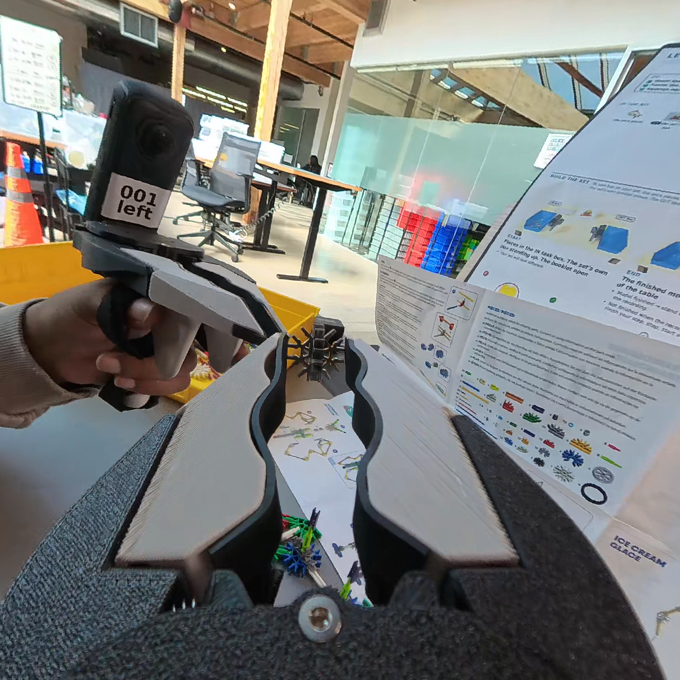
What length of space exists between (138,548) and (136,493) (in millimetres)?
13

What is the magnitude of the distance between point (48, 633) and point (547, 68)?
5.040m

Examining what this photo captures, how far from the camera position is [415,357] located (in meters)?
0.502

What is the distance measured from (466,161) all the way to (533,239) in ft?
15.213

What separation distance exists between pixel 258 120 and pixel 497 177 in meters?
3.159

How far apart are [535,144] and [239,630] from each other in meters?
4.726

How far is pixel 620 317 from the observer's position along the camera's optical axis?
37.2 centimetres

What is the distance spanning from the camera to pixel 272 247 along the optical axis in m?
4.649

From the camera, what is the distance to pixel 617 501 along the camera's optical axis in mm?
310

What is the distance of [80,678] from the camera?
0.040 m

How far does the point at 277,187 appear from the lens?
13.894ft

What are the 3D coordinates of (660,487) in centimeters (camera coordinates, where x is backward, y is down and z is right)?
(-29.6, 11.7, 25.0)

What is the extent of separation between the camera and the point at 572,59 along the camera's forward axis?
3.751 metres

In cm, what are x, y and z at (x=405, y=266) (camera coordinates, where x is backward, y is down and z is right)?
(-50.3, -9.2, 8.3)

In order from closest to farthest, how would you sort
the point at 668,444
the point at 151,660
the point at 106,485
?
1. the point at 151,660
2. the point at 106,485
3. the point at 668,444

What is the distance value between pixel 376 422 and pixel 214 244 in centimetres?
439.3

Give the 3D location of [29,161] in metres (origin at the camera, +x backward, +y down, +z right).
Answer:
(-2.531, -1.177, -2.085)

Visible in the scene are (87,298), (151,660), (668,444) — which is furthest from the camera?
(668,444)

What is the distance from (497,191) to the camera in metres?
4.248

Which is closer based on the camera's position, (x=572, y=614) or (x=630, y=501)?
(x=572, y=614)

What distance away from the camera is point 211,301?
6.98 inches
